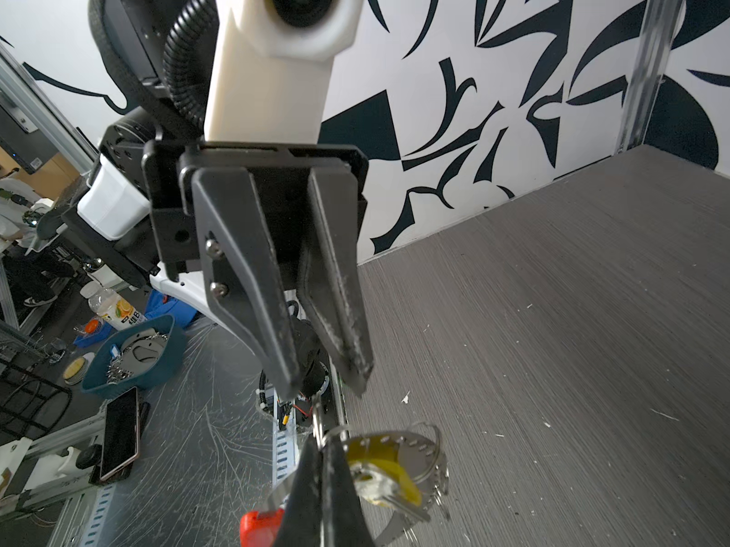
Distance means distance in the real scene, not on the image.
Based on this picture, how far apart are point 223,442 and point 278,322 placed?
54.7 centimetres

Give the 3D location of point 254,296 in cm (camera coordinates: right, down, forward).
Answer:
(-3.8, 0.8, 9.9)

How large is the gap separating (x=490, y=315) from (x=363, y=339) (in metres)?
0.490

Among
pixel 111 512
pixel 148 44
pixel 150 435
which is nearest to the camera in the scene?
pixel 148 44

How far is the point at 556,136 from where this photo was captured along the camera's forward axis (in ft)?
2.393

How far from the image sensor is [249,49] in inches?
3.88

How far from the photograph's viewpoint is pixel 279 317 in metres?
0.097

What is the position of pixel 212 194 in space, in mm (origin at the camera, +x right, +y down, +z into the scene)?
(-55, -26, 104)

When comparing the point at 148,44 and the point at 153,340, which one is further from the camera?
the point at 153,340

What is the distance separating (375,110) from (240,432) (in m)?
0.614

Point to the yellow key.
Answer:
(383, 466)

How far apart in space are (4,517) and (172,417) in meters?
0.386

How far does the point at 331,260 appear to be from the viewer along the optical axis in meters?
0.113

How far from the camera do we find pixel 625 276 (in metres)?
0.531

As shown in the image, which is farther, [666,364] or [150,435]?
[150,435]

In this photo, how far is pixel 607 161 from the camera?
27.91 inches

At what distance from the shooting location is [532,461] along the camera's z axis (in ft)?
1.314

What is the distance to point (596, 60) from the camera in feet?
2.145
